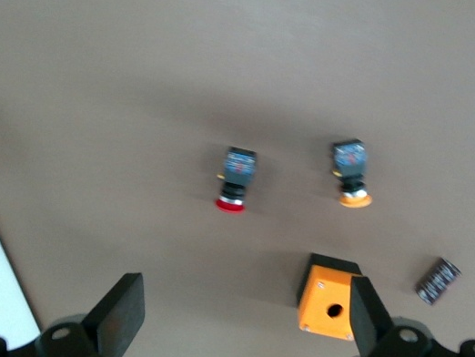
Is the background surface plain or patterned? Plain
I need to know whether the orange box at (x=330, y=296) is less than 600 millimeters from the hand's fingertips. (yes/no) Yes
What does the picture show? Two small dark devices with red and yellow-orange ends, an orange and black box-like object and a small black item lie on a plain surface, with dark gripper fingers at the bottom edge.
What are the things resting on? A plain grey-beige surface
